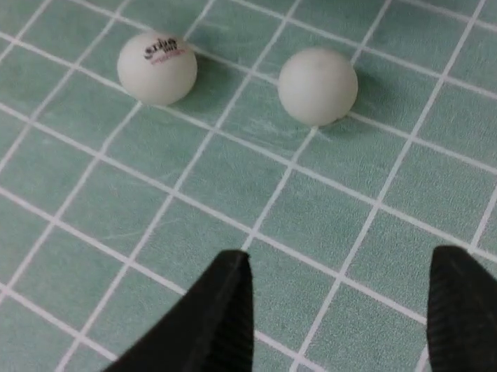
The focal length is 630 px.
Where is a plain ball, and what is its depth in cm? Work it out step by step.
Location: (318, 75)
Edge pixels: (282, 103), (352, 68)
Apparent size = √((352 − 282)² + (103 − 68)²) = 78 px
Actual size ≈ 3.9 cm
Depth = focal length × actual size / apparent size = 630 × 3.9 / 78 = 31.5 cm
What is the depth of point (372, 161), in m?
0.318
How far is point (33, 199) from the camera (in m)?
0.332
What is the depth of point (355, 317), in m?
0.285
